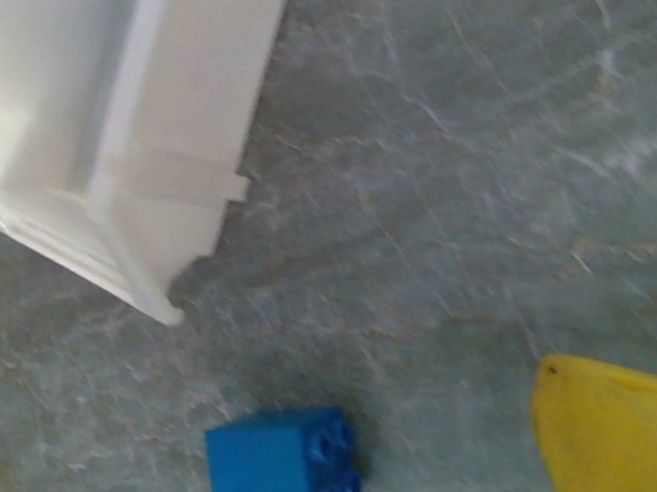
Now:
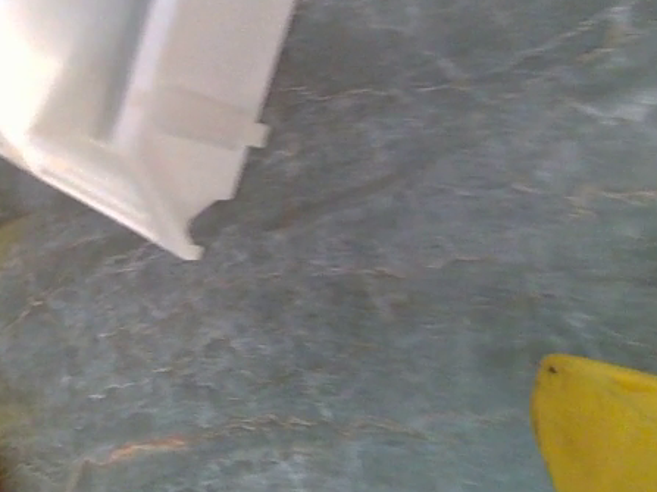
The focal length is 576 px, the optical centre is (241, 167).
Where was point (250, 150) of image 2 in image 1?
[230, 203]
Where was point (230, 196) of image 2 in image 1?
[210, 252]
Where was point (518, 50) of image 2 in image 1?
[504, 97]
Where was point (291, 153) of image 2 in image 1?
[274, 205]
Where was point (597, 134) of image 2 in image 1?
[591, 184]
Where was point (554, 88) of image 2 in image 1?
[544, 137]
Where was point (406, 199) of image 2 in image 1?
[396, 253]
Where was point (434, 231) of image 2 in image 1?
[427, 287]
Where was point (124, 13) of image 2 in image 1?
[93, 60]
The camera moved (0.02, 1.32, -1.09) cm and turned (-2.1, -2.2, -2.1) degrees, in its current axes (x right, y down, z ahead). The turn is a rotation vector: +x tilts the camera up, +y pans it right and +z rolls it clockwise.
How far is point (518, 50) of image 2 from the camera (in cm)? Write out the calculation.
In image 1: (504, 97)
Lens distortion: small
Without the rotation = (504, 97) rotated by (2.1, 2.2, 2.1) degrees = (535, 84)
Shift in y = 84 - 50 = 34 px
Pixels from centre = 84 - 167 = -83 px
Depth = (focal length * move down - pixels from centre * move ahead) / shift = (576 * 1.32 - (-83) * (-1.09)) / 34 = (760.32 - 90.47) / 34 = 669.85 / 34 = 19.7 cm
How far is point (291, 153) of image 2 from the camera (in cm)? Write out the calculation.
In image 1: (274, 205)
Lens distortion: small
Without the rotation = (274, 205) rotated by (2.1, 2.2, 2.1) degrees = (295, 186)
Shift in y = 186 - 153 = 33 px
Pixels from centre = 186 - 167 = 19 px
Depth = (focal length * move down - pixels from centre * move ahead) / shift = (576 * 1.32 - 19 * (-1.09)) / 33 = (760.32 - (-20.71)) / 33 = 781.03 / 33 = 23.7 cm
